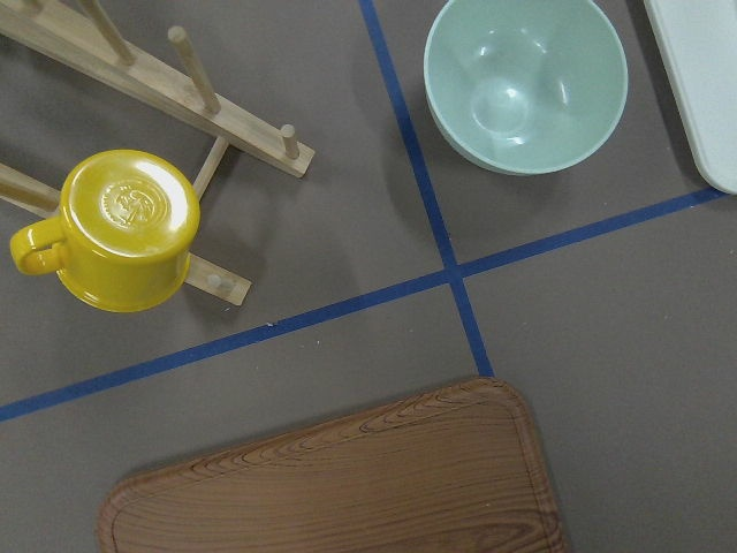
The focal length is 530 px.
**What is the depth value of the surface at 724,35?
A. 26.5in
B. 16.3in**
B

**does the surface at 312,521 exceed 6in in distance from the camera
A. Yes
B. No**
A

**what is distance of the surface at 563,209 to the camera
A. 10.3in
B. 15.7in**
B

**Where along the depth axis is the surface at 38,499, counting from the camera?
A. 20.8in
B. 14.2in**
B

